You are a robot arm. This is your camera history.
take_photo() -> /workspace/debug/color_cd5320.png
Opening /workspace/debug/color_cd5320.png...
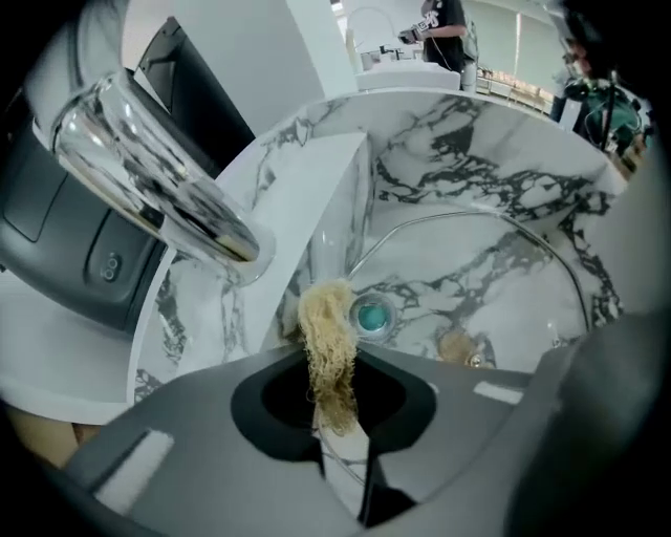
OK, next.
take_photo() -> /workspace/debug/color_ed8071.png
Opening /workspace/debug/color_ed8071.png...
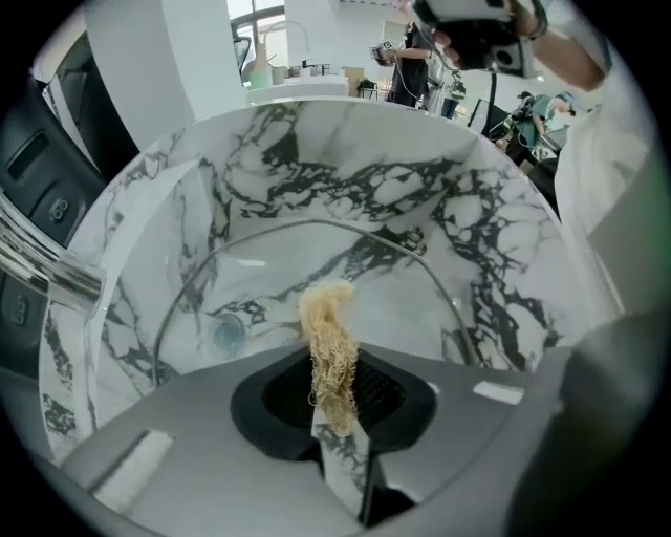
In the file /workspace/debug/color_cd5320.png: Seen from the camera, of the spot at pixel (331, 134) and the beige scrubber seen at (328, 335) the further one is the spot at pixel (331, 134).
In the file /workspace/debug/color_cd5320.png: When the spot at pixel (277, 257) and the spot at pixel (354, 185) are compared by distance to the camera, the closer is the spot at pixel (277, 257).
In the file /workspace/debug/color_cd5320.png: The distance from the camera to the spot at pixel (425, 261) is 19.7 cm.
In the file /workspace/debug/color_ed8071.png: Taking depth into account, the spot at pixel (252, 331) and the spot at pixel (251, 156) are 21.5 cm apart.
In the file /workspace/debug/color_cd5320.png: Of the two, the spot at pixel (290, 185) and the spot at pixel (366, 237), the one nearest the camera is the spot at pixel (290, 185).
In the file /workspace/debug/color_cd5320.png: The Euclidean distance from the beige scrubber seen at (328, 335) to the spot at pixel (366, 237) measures 17.9 cm.
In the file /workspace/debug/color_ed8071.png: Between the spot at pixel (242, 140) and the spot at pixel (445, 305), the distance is 31.1 cm.
